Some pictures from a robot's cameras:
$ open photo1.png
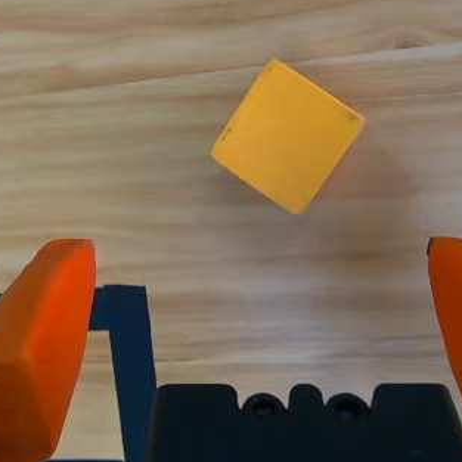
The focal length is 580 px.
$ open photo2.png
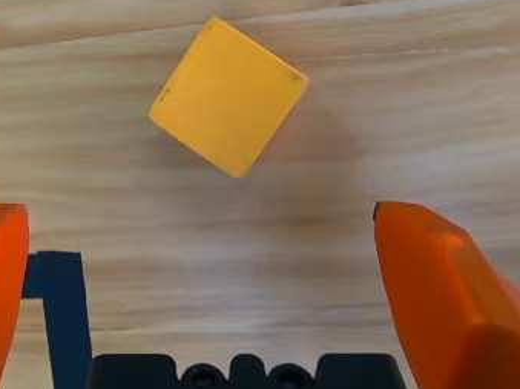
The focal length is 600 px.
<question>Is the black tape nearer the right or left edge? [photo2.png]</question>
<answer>Left</answer>
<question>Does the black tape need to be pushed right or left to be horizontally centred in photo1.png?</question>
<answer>Right</answer>
